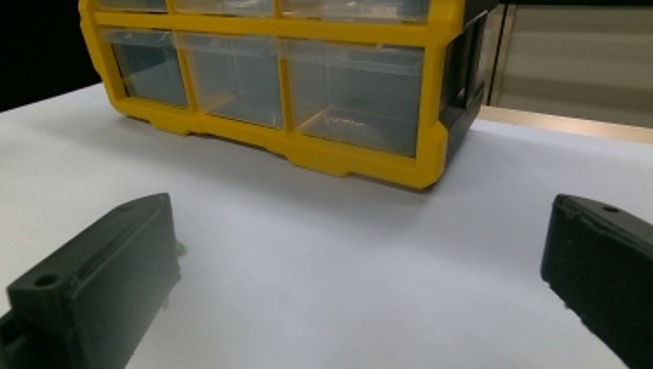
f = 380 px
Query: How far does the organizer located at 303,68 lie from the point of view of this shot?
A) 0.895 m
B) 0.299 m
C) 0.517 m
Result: B
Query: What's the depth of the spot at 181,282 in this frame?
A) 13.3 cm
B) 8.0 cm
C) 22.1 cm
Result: C
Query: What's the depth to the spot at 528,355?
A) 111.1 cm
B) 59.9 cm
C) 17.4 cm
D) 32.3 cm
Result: C
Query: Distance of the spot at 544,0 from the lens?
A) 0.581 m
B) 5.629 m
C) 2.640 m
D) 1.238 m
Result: D
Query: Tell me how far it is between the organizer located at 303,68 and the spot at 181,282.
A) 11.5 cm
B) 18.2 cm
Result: B
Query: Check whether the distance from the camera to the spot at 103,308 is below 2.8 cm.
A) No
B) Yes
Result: A
